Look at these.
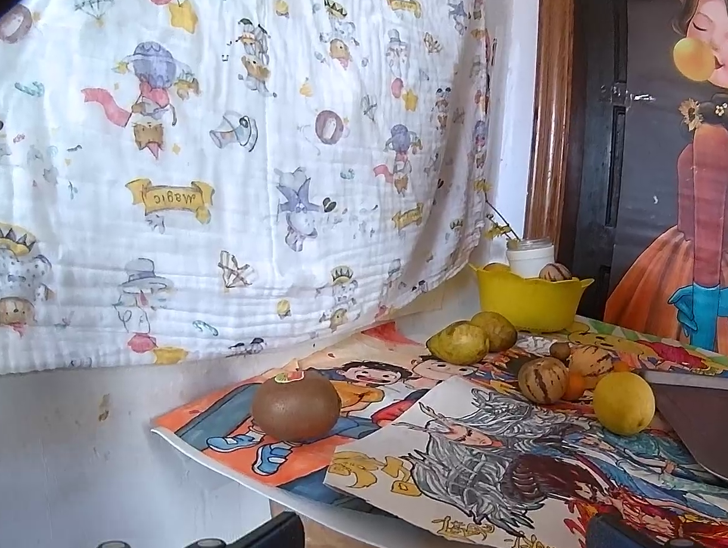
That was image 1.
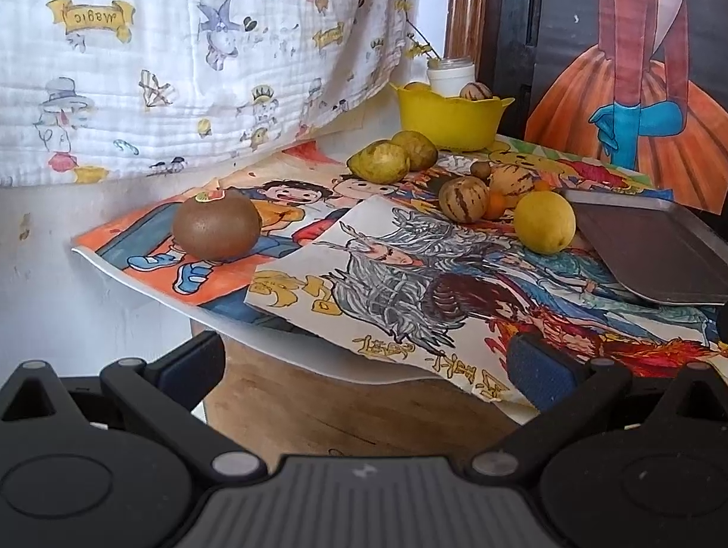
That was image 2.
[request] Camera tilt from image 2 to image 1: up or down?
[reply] Up
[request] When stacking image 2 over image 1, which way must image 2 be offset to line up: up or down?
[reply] Down
